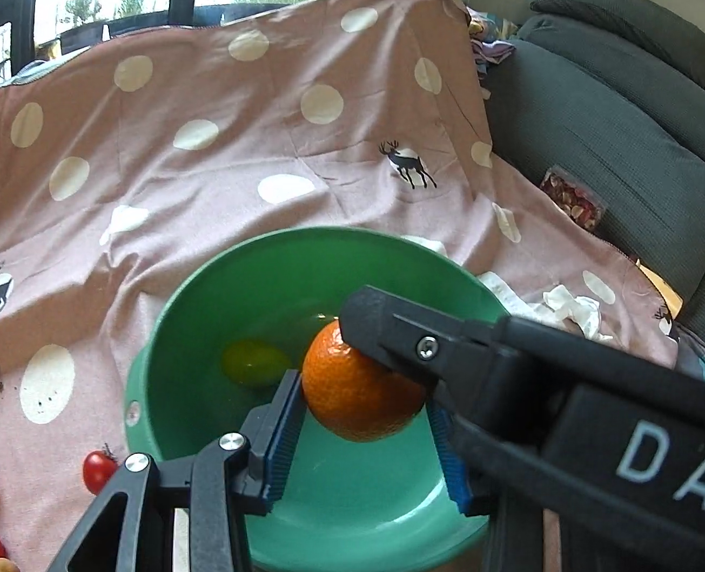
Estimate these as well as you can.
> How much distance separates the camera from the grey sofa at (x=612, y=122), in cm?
44.0 cm.
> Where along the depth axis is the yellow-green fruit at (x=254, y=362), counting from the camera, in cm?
19.2 cm.
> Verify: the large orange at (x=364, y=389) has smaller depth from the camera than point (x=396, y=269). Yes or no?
Yes.
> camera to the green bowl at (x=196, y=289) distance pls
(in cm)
17.1 cm.
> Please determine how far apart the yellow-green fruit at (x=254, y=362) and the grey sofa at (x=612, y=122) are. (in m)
0.722 m.
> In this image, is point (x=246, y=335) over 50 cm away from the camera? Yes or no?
No.
